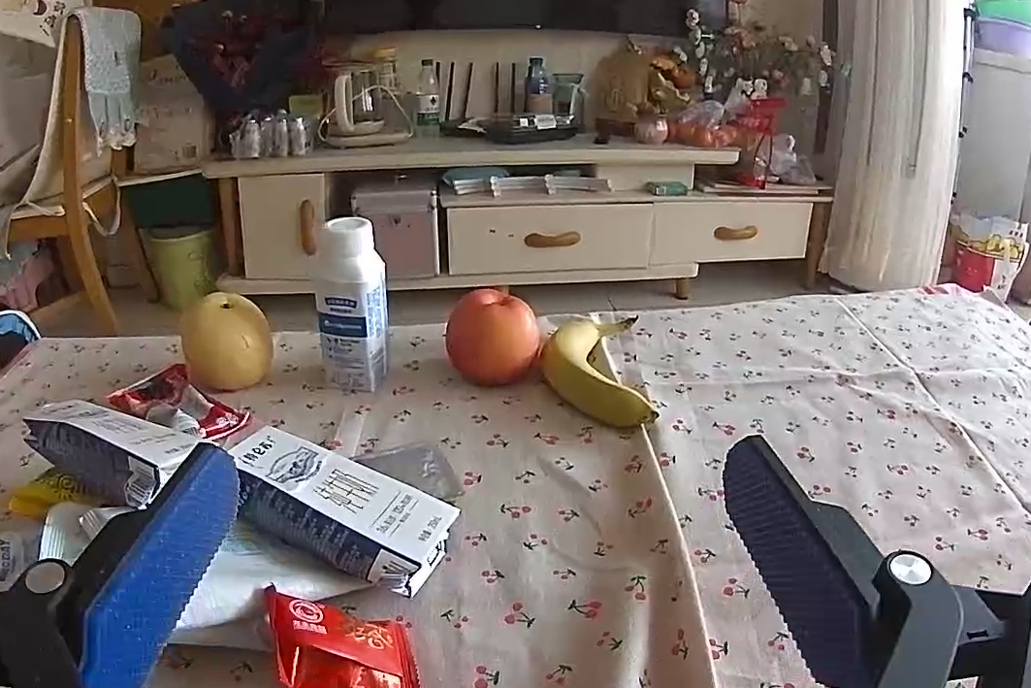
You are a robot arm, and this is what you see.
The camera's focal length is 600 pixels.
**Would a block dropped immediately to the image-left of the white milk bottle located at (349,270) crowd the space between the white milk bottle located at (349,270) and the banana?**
No

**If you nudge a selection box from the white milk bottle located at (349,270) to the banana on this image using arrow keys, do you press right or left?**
Right

